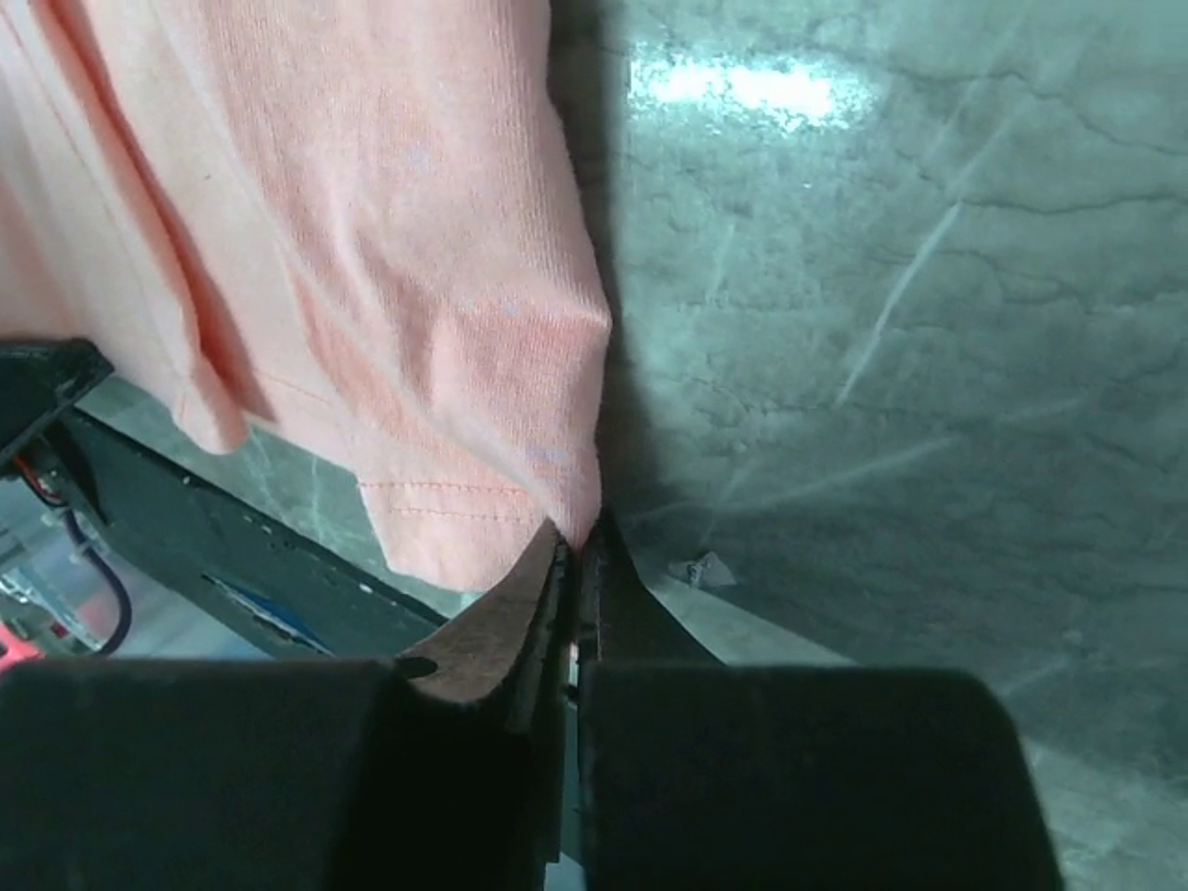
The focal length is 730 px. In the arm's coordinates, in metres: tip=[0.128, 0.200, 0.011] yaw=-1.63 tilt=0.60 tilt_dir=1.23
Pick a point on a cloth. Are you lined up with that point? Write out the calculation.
Cloth: at (303, 212)
Going straight down, the gripper lands at: (594, 518)
Error right in the image: about -0.073 m
Error up in the image: about 0.049 m
Image right, in the arm's axes = (cos(yaw), sin(yaw)) = (cos(-1.63), sin(-1.63)) = (-0.059, -0.998)
Image up, in the arm's axes = (-sin(yaw), cos(yaw)) = (0.998, -0.059)
Move = error right * image right + error up * image up = -0.073 * (-0.059, -0.998) + 0.049 * (0.998, -0.059) = (0.053, 0.070) m
Goal = tip + move = (0.128, 0.200) + (0.053, 0.070) = (0.181, 0.270) m
Distance to move = sqrt(0.053^2 + 0.070^2) = 0.088 m
Lined up (within 0.02 m)? 0.088 >= 0.02, so no
